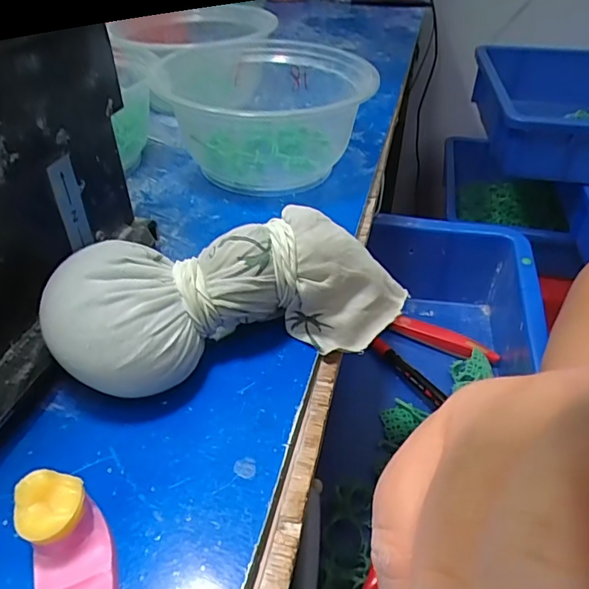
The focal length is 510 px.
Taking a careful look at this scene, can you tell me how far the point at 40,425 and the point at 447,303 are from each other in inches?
13.19

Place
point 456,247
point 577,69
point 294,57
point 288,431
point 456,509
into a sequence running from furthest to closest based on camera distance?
point 577,69 > point 456,247 > point 294,57 > point 288,431 > point 456,509

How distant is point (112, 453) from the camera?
0.588 ft

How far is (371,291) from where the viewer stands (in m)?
0.224

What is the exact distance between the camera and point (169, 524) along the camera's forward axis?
0.160 metres

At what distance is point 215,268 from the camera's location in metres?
0.195

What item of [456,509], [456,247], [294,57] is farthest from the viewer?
[456,247]

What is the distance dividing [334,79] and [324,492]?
26.6 cm

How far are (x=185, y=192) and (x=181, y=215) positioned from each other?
27 mm

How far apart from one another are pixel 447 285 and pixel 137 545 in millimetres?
334

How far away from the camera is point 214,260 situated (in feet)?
0.644

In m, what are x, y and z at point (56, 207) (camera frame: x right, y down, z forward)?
(-0.098, -0.036, 0.207)

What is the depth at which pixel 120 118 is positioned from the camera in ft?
1.078

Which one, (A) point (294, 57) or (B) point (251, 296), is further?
(A) point (294, 57)

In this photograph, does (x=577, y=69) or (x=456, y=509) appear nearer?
(x=456, y=509)

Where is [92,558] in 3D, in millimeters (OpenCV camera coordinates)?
(-59, 77, 147)

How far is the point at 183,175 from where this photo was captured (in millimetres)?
333

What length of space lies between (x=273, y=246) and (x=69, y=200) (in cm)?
9.0

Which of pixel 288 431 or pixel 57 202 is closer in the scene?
pixel 288 431

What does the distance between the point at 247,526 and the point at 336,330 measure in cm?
8.8

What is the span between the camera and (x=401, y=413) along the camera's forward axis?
34.9 cm

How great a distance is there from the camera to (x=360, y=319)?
22.1 centimetres

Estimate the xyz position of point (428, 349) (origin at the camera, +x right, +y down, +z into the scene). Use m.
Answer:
(0.106, 0.043, 0.398)
